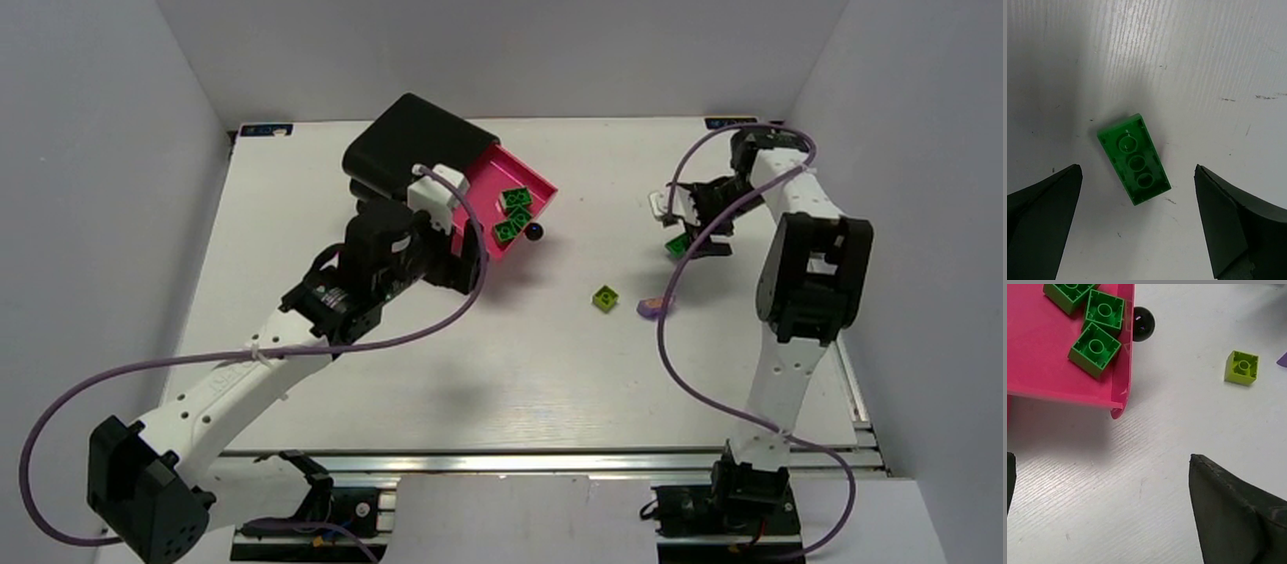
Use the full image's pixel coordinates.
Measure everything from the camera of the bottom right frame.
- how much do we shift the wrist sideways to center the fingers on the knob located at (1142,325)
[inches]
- 1.2 inches to the right
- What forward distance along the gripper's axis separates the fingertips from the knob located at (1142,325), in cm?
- Approx. 17.0 centimeters
